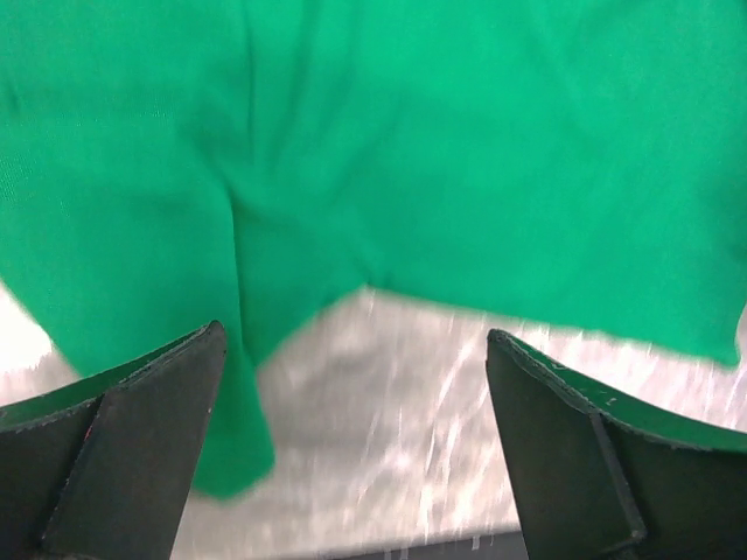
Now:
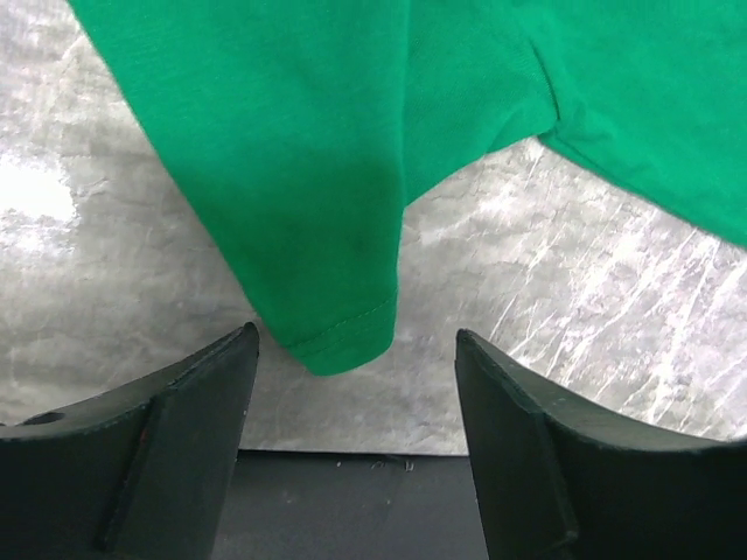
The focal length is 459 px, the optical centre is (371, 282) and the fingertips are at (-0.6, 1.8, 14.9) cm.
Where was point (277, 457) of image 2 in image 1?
out of view
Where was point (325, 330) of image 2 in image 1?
[213, 463]
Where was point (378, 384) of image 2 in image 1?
[278, 504]
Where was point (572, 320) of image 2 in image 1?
[437, 416]
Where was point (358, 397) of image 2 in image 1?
[263, 517]
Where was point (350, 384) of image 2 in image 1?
[253, 508]
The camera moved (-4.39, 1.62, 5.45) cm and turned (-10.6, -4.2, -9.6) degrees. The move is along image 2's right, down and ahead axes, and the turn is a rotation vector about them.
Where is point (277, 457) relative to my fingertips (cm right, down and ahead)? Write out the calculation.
Match in image 1: out of view, so can't triangulate
Estimated depth ≈ 17.2 cm
Right of the camera = (x − centre x) × depth ÷ focal length = (277 − 371) × 17.2 ÷ 459 = -3.5 cm
Down from the camera = (y − centre y) × depth ÷ focal length = (457 − 282) × 17.2 ÷ 459 = 6.6 cm
Offset = (right, down, depth) − fingertips = (-3.5, 6.6, 17.2) − (-0.6, 1.8, 14.9) = (-2.9, 4.8, 2.3) cm
Would the fingertips close on that exact spot? no
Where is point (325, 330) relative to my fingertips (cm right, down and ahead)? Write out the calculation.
Match in image 1: (213, 463)
Lens distortion: small
With the camera's turn undone = (213, 463) rotated by (10.6, 4.2, 9.6) degrees = (237, 344)
Shift in x = 237 − 325 = -88 px
Pixels from centre = 237 − 371 = -134 px
Depth = (focal length × move right − pixels from centre × move ahead) ÷ shift = (459 × (-4.39) − (-134) × 5.45) ÷ (-88) = (-2015.01 − (-730.3)) ÷ (-88) = -1284.71 ÷ (-88) = 14.6 cm
Right of the camera = (x − centre x) × depth ÷ focal length = (325 − 371) × 14.6 ÷ 459 = -1.5 cm
Down from the camera = (y − centre y) × depth ÷ focal length = (330 − 282) × 14.6 ÷ 459 = 1.5 cm
Offset = (right, down, depth) − fingertips = (-1.5, 1.5, 14.6) − (-0.6, 1.8, 14.9) = (-0.9, -0.3, -0.3) cm
Would the fingertips close on that exact spot? yes
